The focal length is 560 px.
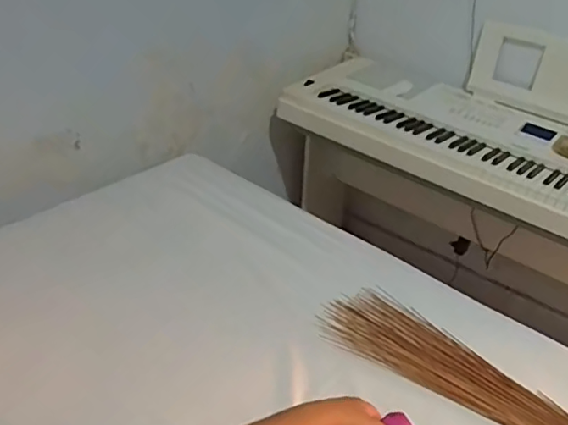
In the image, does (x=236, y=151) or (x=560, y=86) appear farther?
(x=236, y=151)

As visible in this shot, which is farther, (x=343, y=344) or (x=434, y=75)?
(x=434, y=75)

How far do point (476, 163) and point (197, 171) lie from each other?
27.02 inches

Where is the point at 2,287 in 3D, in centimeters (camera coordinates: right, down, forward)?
(-49.3, 13.7, 105.8)

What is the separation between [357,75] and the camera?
1.817 metres

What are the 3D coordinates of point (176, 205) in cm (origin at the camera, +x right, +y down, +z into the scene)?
(-22.6, -1.3, 125.0)

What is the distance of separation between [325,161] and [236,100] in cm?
37.6

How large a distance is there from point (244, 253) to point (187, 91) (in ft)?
1.678

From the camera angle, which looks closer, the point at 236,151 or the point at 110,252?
the point at 110,252

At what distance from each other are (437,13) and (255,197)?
2.983 feet

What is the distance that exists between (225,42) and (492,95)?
79.1cm

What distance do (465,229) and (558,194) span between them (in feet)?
1.503

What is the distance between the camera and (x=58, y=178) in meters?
1.356

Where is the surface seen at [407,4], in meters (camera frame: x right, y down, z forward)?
(0.391, -0.648, 1.744)

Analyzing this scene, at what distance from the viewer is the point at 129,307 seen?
1210 mm

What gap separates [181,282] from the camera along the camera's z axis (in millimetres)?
1241

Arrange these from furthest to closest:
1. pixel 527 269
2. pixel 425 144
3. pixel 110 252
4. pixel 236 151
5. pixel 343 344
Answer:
pixel 236 151, pixel 527 269, pixel 425 144, pixel 110 252, pixel 343 344

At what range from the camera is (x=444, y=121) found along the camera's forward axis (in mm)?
1542

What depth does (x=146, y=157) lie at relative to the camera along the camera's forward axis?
1500 mm

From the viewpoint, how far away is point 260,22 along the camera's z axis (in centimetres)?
165.9

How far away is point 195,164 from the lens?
4.065 ft

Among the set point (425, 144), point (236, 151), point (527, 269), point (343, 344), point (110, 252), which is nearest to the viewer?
point (343, 344)

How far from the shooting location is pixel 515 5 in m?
1.541
